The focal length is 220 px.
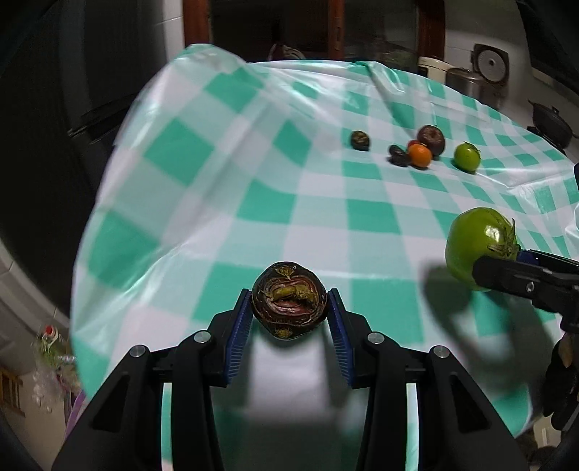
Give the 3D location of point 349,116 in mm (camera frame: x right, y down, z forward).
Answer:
(114, -238, 371)

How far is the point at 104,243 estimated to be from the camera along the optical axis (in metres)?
0.13

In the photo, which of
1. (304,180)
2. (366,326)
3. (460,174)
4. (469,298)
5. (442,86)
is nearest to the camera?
(366,326)

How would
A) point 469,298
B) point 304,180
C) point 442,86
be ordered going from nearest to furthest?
point 469,298, point 304,180, point 442,86

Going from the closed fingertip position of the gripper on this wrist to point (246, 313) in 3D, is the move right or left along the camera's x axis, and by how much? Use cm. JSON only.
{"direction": "left", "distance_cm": 1.9}

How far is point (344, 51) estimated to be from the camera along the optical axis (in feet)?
2.79

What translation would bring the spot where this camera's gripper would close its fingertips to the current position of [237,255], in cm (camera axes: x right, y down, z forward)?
(-4.2, -2.3, 4.5)

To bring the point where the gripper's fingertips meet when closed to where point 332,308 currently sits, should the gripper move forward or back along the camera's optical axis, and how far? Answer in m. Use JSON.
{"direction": "back", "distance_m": 0.034}

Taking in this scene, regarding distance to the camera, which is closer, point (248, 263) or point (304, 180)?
point (248, 263)

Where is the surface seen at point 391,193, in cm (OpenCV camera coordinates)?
(12.2, -5.7, 24.5)

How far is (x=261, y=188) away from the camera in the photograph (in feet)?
0.76

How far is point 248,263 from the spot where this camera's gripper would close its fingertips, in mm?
54

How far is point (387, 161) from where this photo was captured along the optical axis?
1.032 ft

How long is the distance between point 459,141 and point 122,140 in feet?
1.92

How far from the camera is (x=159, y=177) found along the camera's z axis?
0.16 m

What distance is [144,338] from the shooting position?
0.390 ft

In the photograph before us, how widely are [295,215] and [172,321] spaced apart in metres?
0.14

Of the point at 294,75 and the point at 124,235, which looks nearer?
the point at 124,235

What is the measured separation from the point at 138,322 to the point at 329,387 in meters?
0.14

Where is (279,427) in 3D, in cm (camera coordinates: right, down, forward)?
(-0.6, 10.0, 8.8)

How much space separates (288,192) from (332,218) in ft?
0.20

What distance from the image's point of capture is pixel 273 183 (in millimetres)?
240

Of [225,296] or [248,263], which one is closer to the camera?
[225,296]

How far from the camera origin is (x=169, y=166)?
16.5 centimetres

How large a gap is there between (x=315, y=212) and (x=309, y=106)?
26.2 cm

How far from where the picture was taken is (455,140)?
35.8 centimetres

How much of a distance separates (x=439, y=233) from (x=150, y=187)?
0.27 metres
